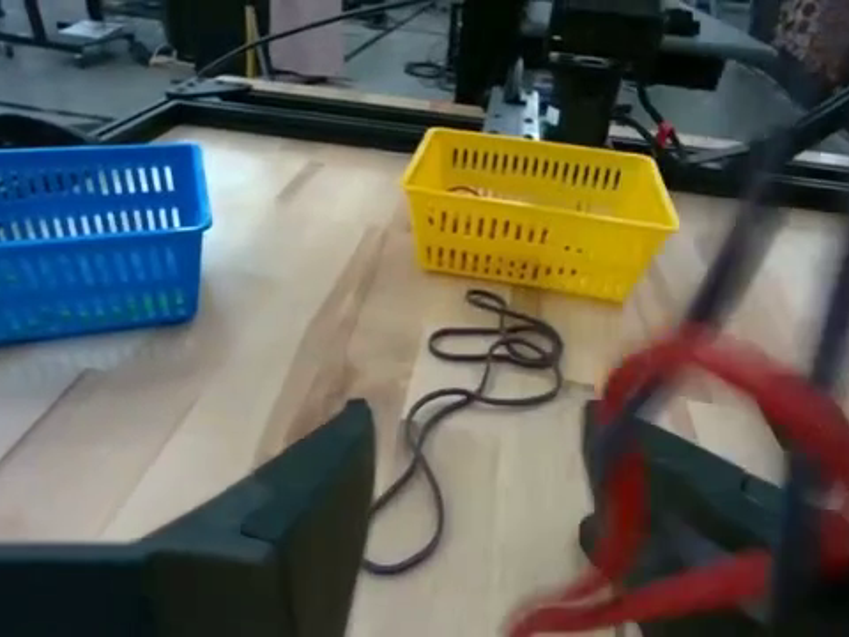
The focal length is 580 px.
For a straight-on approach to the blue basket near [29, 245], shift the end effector 6.8 in to the left and 0.3 in up.
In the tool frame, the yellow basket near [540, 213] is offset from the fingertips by 1.9 in to the right, 0.2 in up and 8.4 in forward.
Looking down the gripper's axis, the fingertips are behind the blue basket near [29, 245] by 5.1 in.
